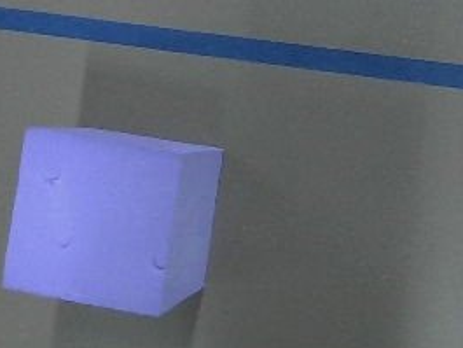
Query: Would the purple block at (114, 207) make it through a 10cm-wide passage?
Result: yes
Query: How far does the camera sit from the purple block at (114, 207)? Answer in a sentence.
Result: In camera coordinates, the purple block at (114, 207) has a depth of 11.7in.
